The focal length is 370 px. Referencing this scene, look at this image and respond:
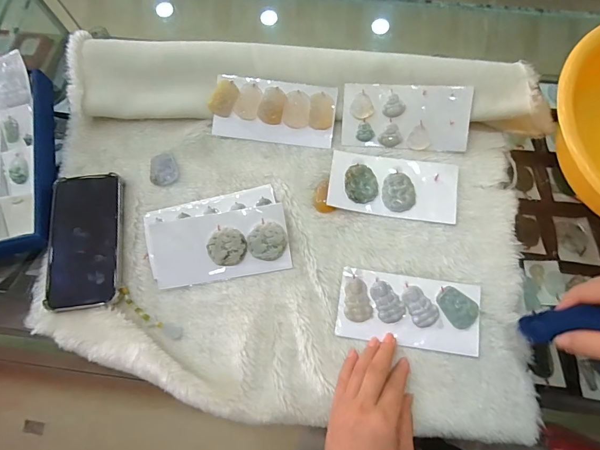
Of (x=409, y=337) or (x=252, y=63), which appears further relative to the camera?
(x=252, y=63)

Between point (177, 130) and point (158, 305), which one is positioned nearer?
point (158, 305)

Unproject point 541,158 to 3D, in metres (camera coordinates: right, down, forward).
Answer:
(0.371, -0.103, 0.561)

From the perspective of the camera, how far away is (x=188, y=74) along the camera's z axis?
485mm

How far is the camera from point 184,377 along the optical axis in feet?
1.264

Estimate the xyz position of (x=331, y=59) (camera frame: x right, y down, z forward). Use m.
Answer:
(0.040, -0.208, 0.468)

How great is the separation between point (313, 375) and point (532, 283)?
327 millimetres

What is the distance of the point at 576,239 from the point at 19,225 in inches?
28.36

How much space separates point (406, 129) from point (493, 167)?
0.117 metres

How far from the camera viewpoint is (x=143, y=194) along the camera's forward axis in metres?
0.473

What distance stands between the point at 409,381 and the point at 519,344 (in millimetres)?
126

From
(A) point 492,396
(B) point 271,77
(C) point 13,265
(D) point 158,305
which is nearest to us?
(A) point 492,396

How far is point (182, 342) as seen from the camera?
1.380ft

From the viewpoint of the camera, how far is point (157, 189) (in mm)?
475

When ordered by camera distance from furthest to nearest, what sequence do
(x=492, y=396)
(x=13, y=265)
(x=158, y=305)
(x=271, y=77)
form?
(x=13, y=265)
(x=271, y=77)
(x=158, y=305)
(x=492, y=396)

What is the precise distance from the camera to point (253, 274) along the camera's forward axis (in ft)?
1.437

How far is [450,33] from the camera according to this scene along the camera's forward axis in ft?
2.168

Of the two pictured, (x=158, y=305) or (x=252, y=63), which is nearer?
(x=158, y=305)

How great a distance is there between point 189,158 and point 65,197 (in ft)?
0.506

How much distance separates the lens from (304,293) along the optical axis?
427 millimetres

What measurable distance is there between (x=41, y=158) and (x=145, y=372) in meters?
0.299

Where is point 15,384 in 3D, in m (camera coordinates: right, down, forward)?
(-1.035, 0.583, 1.403)

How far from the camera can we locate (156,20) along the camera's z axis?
68.7 centimetres
